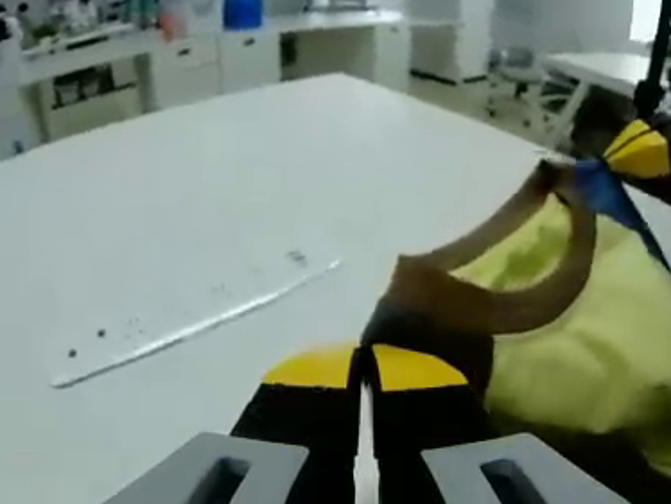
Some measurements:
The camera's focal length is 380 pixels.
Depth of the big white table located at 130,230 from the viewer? 38.6 centimeters
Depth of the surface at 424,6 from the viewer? 338.8 centimeters
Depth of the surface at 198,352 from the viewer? 27.2 centimeters
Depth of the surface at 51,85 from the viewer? 303.2 centimeters
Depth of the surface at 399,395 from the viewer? 8.3 centimeters
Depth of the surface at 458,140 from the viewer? 58.1 centimeters
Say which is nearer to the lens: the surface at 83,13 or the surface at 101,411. the surface at 101,411
